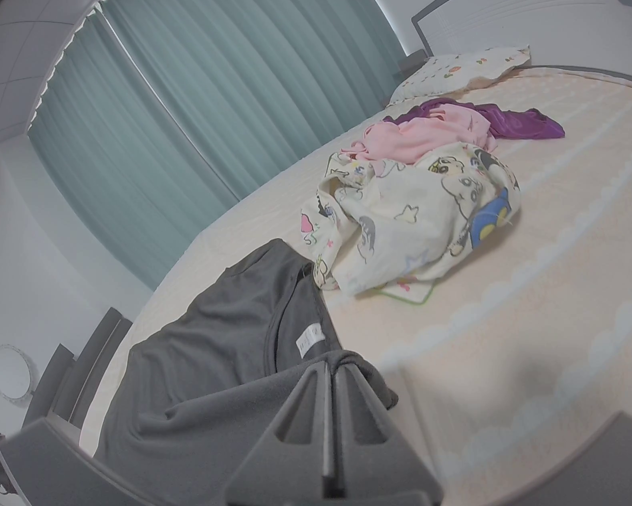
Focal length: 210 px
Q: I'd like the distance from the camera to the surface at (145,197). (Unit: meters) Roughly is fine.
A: roughly 1.6 m
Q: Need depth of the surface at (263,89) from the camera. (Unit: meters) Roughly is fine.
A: roughly 1.2 m
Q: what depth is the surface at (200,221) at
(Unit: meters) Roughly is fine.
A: roughly 1.7 m
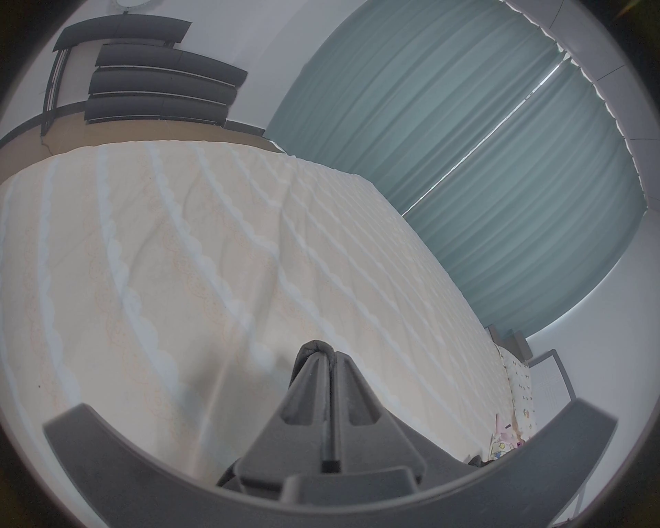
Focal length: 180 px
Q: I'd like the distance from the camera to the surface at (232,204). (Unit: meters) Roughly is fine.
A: roughly 0.2 m
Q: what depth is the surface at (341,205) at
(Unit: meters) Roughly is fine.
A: roughly 0.5 m
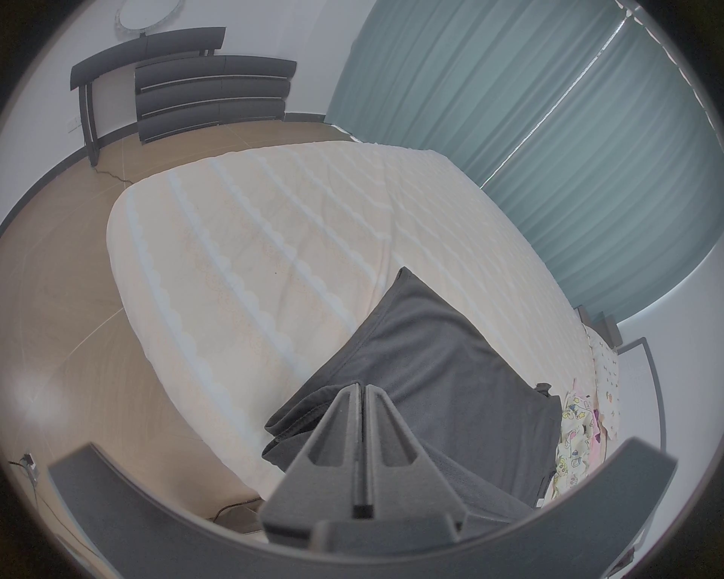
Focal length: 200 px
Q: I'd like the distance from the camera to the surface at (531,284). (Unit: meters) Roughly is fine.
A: roughly 0.6 m
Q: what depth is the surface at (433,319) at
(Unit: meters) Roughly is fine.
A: roughly 0.3 m
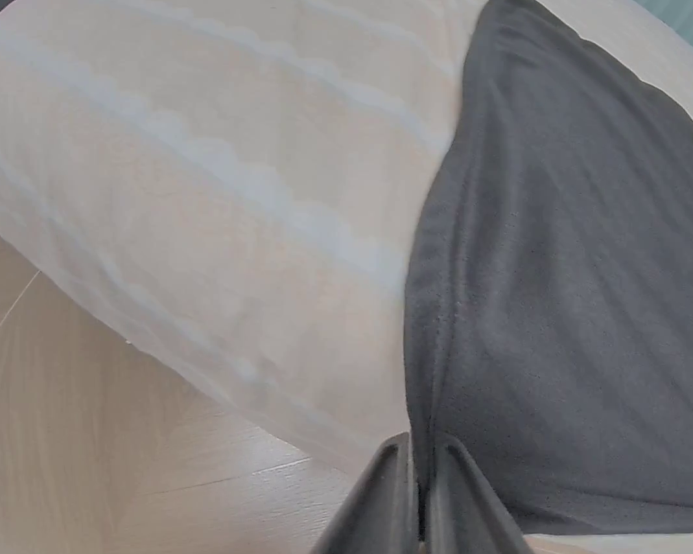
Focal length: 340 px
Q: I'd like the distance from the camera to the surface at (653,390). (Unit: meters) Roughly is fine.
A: roughly 0.1 m
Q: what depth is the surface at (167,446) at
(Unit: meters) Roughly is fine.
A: roughly 0.5 m
